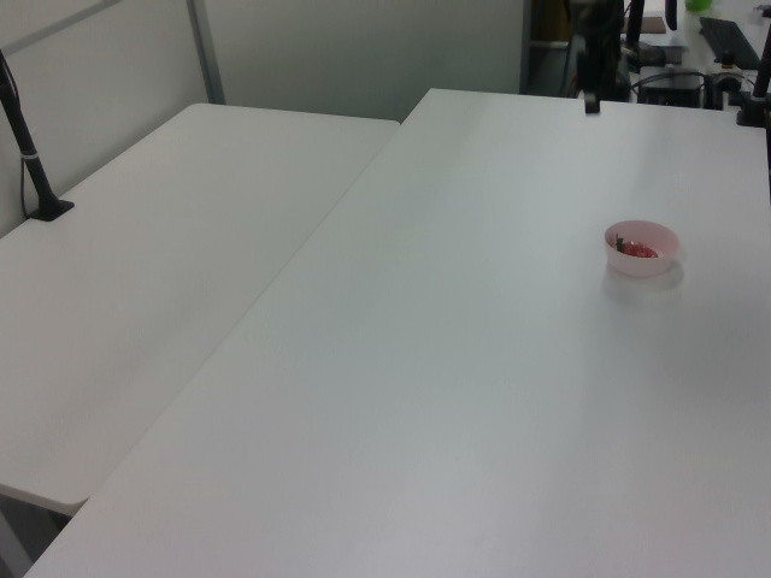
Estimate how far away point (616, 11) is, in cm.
104.4
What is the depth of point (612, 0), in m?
1.04
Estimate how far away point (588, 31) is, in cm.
106.2
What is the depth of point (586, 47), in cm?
107.4
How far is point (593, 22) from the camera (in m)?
1.05
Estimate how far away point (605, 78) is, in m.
1.17
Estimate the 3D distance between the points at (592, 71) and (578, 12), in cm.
8.8
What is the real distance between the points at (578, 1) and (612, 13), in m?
0.06
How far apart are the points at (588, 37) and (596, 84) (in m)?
0.07
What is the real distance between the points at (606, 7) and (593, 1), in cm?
4.5
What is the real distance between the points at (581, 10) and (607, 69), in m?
0.14
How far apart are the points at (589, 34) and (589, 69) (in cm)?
5.3
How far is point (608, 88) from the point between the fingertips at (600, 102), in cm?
4.4
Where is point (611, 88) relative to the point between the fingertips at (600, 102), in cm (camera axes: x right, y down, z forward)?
2.4, -2.9, 2.3
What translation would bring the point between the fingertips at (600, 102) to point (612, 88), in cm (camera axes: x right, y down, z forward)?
2.6, -2.9, 2.3
